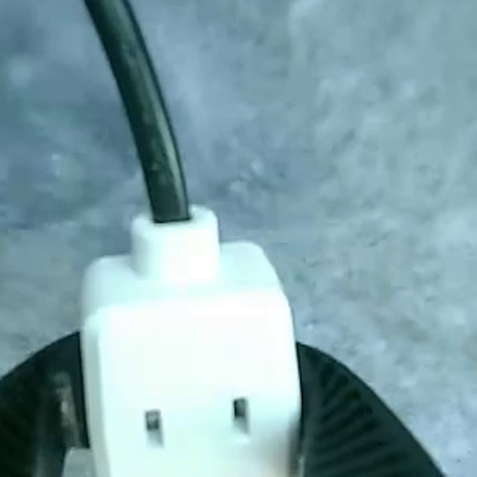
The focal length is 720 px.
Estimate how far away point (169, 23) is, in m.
0.126
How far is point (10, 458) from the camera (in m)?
0.096
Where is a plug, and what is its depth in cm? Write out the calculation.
Location: (187, 340)
Edge pixels: (87, 404), (299, 381)
Size in the image = √((299 − 87)² + (404 − 381)²) = 213 px
True size ≈ 3.1 cm
Distance = focal length × true size ÷ size in the image = 720 × 3.1 ÷ 213 = 10.5 cm
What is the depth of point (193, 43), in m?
0.127
